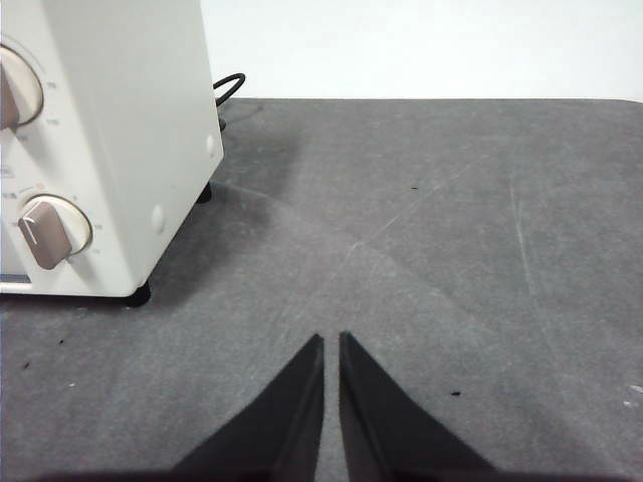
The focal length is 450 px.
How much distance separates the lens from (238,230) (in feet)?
1.248

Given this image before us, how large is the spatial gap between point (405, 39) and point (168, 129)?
1.445 feet

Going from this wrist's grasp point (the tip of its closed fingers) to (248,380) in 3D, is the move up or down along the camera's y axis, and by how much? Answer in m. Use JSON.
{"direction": "down", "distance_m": 0.049}

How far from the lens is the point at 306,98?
26.84 inches

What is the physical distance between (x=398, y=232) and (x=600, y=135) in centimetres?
34.2

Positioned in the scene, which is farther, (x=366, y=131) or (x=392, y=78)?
(x=392, y=78)

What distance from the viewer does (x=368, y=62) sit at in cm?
65.1

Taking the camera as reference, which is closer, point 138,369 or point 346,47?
point 138,369

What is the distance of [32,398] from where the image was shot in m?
0.244

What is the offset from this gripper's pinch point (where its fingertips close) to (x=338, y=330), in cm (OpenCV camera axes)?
(0.4, 2.8, 16.1)

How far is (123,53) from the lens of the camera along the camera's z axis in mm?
244

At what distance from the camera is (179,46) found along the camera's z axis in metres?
0.318

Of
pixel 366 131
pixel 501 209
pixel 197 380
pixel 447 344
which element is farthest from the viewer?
pixel 366 131

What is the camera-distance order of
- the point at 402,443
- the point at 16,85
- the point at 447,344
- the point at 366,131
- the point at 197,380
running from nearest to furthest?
1. the point at 402,443
2. the point at 16,85
3. the point at 197,380
4. the point at 447,344
5. the point at 366,131

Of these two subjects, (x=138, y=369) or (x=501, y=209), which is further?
(x=501, y=209)

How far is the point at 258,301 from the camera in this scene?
307 mm

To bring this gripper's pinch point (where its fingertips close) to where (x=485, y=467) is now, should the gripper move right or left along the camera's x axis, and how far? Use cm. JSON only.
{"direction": "right", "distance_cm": 2.2}

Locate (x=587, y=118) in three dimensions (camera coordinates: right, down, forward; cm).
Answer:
(33.9, -15.9, 59.9)

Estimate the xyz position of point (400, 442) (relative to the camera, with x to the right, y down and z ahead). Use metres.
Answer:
(0.011, 0.032, 0.072)

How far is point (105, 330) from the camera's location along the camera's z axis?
0.285 m

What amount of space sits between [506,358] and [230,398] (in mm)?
159

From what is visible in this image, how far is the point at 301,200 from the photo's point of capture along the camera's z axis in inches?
16.67

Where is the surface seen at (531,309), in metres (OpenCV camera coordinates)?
(0.133, 0.046, 0.299)

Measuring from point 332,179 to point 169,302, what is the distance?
0.706 ft

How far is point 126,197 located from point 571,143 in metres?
0.492

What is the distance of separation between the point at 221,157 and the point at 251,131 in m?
0.157

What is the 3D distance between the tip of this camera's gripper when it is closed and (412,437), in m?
0.052
